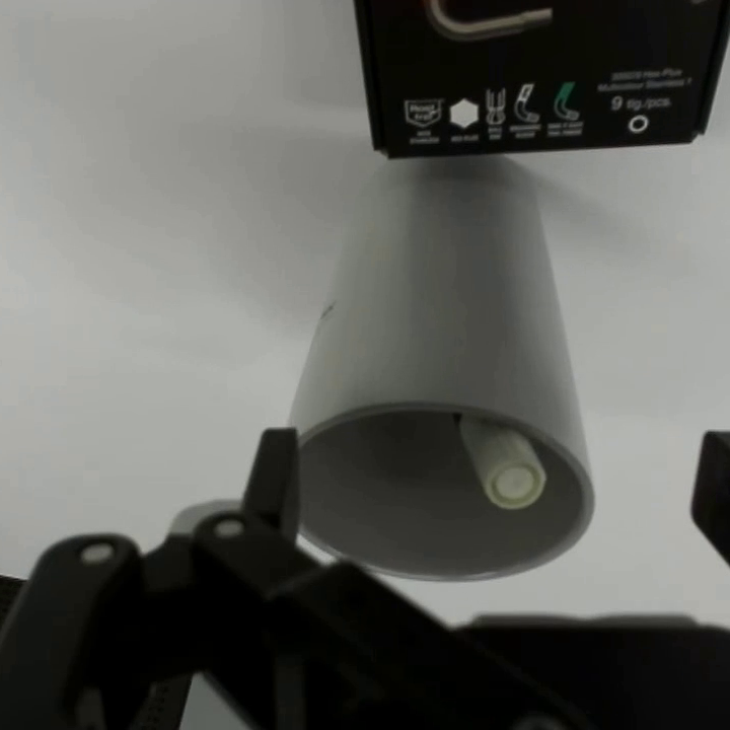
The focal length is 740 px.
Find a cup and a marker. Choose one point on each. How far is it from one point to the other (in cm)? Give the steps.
Cup: at (435, 305), depth ~ 19.7 cm
Marker: at (506, 470), depth ~ 16.1 cm
Offset across the image ~ 4.1 cm
Depth offset = 19.7 - 16.1 = 3.6 cm
Straight-line distance = sqrt(offset across the image**2 + depth offset**2) = sqrt(4.1**2 + 3.6**2) = 5.5 cm
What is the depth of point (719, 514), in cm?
15.0
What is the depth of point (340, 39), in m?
0.234
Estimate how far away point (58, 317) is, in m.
0.343
